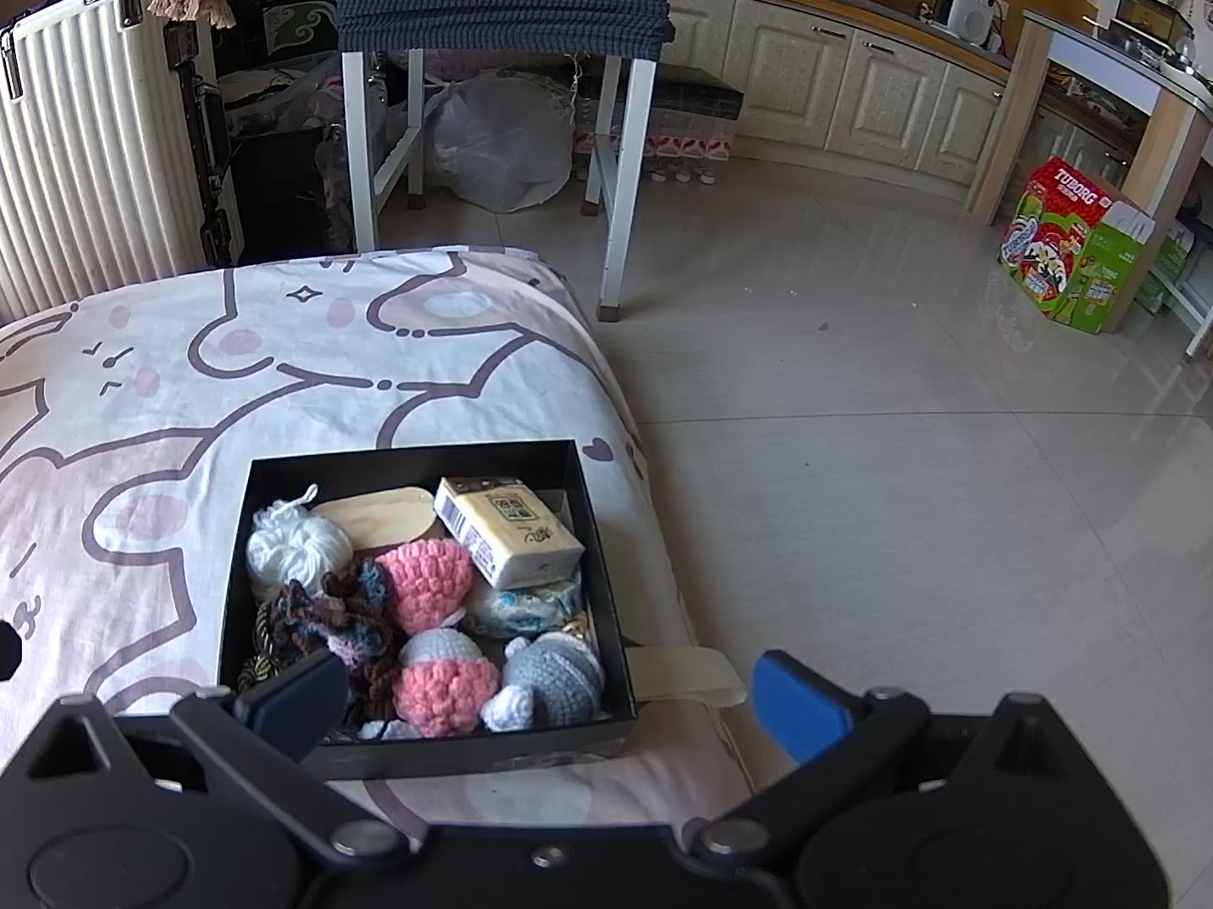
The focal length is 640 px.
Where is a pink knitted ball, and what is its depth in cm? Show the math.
Location: (431, 572)
Edges: (418, 540), (441, 623)
Size in the image = √((441 − 418)² + (623 − 540)²) = 86 px
Real size ≈ 4.5 cm
Depth = focal length × real size / size in the image = 640 × 4.5 / 86 = 33.5 cm
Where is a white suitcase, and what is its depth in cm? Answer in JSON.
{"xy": [76, 128], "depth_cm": 45.1}
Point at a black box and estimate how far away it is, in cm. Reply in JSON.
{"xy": [549, 465], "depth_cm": 39.6}
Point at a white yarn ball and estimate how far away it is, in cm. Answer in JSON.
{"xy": [289, 546], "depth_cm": 32.4}
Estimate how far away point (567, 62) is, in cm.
108.2
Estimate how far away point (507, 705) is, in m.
0.285
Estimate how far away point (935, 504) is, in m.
0.712
